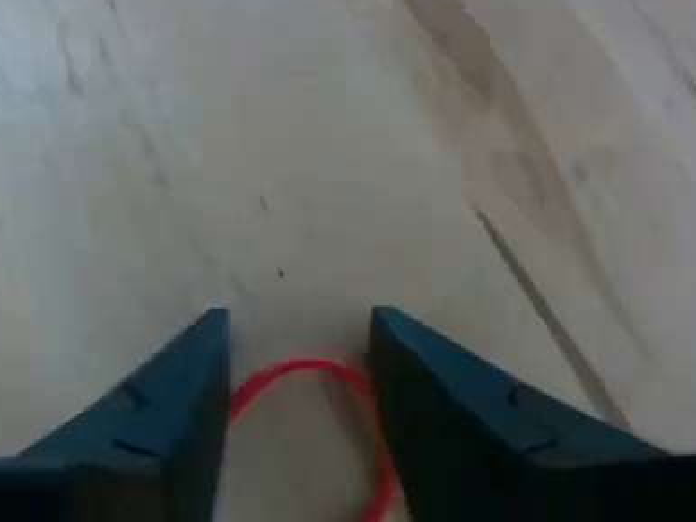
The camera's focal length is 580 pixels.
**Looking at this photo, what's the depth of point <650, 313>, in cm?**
Around 11.4 centimeters

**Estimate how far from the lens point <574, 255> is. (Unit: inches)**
Around 4.5 inches

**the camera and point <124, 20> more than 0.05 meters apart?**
Yes

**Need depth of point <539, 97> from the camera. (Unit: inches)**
Around 4.7 inches

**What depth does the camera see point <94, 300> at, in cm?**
Around 10.1 centimeters

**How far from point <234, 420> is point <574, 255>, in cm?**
Around 6.9 centimeters

